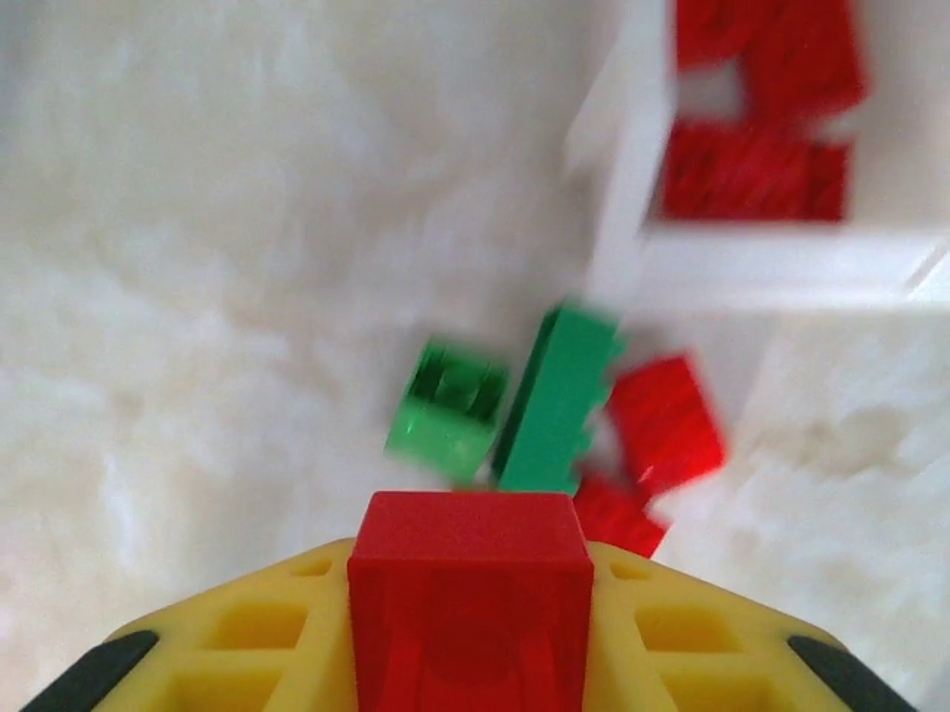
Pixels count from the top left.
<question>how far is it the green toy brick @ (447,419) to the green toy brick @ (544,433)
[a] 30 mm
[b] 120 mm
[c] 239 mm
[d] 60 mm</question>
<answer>a</answer>
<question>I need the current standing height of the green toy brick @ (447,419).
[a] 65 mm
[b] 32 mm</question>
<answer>b</answer>
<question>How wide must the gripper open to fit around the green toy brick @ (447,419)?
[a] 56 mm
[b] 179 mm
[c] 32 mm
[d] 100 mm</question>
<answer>c</answer>
